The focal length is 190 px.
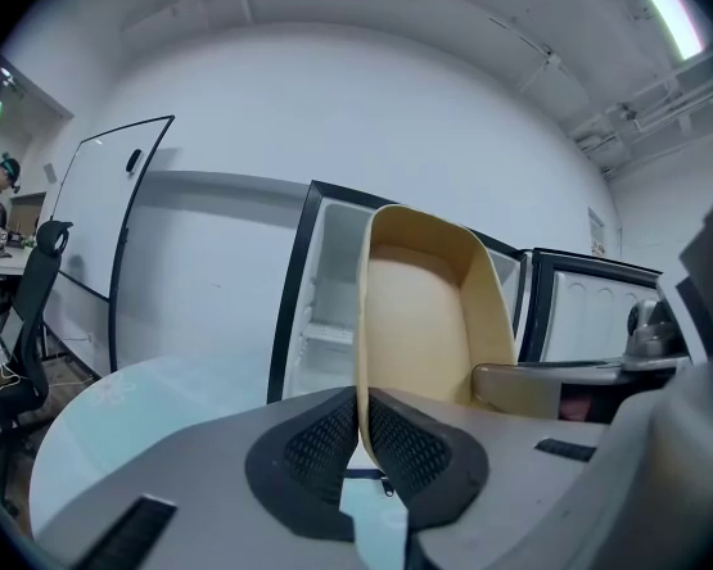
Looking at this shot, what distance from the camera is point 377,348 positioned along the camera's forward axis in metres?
0.137

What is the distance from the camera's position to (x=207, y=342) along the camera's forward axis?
0.763 metres

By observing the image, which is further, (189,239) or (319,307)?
(189,239)

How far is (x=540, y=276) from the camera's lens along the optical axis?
26.2 centimetres

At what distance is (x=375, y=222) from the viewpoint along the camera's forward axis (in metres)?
0.150

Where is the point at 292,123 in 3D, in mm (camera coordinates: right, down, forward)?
(-304, -747, 731)

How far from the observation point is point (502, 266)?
32.1cm

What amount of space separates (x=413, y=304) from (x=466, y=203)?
85.0cm

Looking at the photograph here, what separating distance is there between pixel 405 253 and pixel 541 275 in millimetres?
296

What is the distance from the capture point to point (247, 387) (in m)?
0.731

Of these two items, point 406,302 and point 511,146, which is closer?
point 406,302

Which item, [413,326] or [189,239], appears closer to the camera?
[413,326]

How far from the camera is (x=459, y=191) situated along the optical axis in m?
0.762

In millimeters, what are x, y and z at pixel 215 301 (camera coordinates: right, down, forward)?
(-651, 71, 788)

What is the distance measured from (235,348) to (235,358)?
5.7cm

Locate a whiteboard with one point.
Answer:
[90,217]

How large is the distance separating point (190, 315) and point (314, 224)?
916mm

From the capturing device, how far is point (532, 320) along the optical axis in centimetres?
26.2
